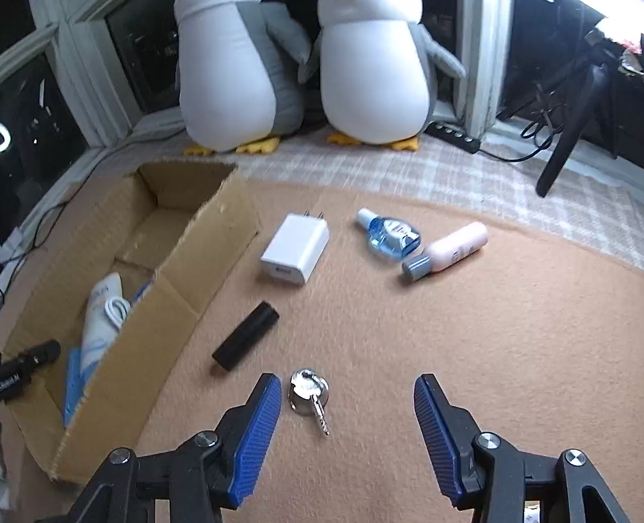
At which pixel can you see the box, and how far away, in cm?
[180,273], 18.4 cm

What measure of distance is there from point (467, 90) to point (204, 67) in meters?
0.307

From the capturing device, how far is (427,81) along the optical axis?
0.265 m

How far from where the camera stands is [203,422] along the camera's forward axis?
17.0 cm

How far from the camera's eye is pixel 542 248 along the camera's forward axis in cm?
21.2

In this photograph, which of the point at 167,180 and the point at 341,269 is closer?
the point at 341,269

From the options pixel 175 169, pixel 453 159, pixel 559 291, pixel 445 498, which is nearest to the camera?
pixel 445 498

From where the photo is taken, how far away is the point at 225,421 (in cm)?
8.2

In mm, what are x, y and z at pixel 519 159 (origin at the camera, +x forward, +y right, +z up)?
(275, 212, 120)

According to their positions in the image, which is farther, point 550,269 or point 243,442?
point 550,269

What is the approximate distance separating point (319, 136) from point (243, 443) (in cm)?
36.4

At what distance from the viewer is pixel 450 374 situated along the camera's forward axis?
0.543 ft

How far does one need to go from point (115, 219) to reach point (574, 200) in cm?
49.3

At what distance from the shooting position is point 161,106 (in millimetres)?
547

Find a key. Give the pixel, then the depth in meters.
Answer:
(309, 393), 0.167 meters

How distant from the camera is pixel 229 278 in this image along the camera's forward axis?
0.239 metres

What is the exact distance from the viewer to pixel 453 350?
6.88 inches

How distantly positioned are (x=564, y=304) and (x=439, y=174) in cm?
17.5

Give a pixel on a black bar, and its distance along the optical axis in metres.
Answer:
[245, 336], 0.190 metres

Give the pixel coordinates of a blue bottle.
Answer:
(389, 236)

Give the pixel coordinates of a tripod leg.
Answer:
(568,139)

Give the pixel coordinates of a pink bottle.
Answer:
[450, 253]

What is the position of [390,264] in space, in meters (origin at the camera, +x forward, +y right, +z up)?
(0.223, 0.051, -0.002)
